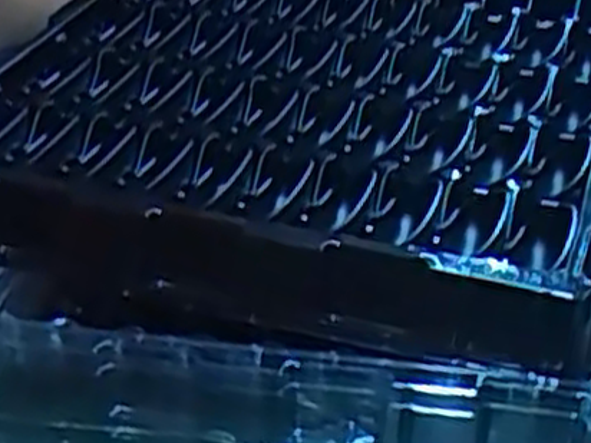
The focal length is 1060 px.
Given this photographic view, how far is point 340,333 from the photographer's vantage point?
0.45 m

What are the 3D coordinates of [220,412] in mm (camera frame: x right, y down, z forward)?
(-32, 82, 451)

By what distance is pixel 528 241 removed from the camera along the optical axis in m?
0.50

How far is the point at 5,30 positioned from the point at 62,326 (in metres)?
0.61

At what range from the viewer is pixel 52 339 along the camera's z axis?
18.88 inches

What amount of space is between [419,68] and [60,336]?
0.30 metres

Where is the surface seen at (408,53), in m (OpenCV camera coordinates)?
(0.071, -0.105, 0.672)

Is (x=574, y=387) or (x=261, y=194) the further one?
(x=261, y=194)

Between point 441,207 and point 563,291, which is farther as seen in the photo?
point 441,207

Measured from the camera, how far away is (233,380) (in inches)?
17.52

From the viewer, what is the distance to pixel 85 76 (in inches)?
24.40

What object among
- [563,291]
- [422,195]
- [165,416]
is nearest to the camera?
[563,291]

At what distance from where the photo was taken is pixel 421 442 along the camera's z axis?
0.44 m

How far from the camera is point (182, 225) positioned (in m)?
0.46

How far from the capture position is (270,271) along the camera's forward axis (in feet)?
1.51

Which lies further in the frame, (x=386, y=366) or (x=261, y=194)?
(x=261, y=194)

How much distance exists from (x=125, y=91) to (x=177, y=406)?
0.22 metres

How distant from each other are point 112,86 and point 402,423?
0.28m

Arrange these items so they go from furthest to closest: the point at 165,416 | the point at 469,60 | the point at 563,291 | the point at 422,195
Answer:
the point at 469,60 > the point at 422,195 > the point at 165,416 > the point at 563,291

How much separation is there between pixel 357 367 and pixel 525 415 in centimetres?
7.2

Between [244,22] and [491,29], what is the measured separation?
158 millimetres

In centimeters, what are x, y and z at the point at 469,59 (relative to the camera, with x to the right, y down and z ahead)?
(10.7, -9.9, 65.6)

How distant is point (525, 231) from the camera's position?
19.50 inches
